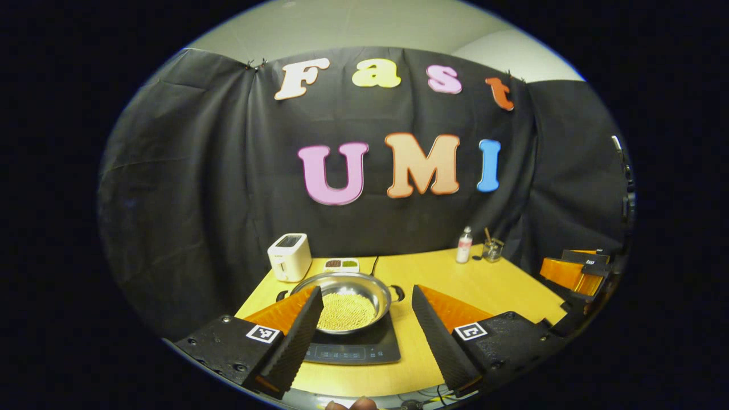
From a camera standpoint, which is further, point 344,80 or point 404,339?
point 344,80

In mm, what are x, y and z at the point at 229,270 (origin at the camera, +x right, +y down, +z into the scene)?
(-667, 342, 663)

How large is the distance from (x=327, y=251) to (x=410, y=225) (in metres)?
0.429

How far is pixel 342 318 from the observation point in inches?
15.52

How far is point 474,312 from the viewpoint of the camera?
3.20 inches

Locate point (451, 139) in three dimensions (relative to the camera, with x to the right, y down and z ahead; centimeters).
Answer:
(39.4, -36.1, 70.9)

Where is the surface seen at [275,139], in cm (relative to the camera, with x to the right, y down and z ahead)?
(-42.9, -37.6, 73.2)

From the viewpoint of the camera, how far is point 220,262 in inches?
24.30

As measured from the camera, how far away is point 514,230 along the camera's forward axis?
2.639 ft

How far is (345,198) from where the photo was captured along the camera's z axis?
799 millimetres

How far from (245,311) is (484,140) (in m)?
1.290

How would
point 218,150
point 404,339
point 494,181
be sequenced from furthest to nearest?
1. point 494,181
2. point 218,150
3. point 404,339

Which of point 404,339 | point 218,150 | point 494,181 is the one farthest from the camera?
point 494,181

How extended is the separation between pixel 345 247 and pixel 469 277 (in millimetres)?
587

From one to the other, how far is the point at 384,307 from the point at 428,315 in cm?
36.4

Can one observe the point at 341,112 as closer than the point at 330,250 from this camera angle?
Yes

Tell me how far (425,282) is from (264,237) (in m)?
0.816

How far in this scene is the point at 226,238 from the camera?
679 millimetres

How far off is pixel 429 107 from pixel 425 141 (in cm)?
19.5

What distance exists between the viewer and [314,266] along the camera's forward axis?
30.65 inches

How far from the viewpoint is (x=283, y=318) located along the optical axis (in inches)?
3.20

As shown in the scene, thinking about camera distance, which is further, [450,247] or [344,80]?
[450,247]

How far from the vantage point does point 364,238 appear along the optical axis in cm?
84.7
